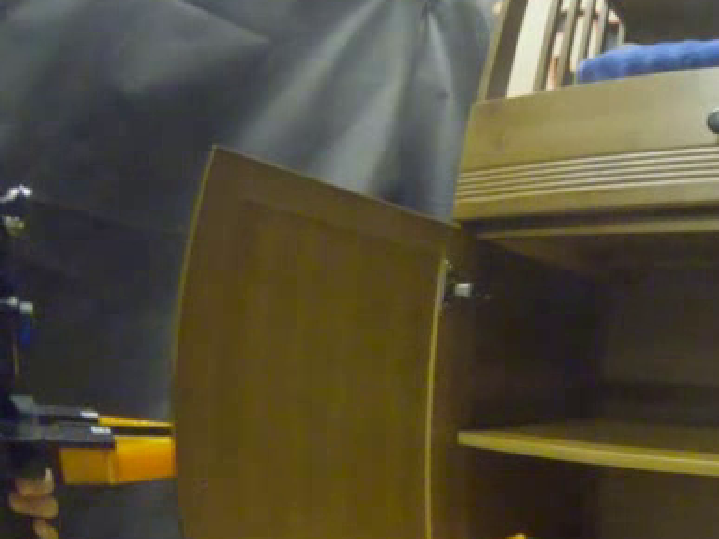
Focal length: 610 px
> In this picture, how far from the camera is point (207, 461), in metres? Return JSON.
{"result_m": 0.399}
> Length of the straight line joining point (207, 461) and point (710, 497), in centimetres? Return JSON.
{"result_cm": 65.0}
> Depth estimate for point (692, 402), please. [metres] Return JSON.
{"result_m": 0.709}
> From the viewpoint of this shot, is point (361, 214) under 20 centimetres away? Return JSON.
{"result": false}
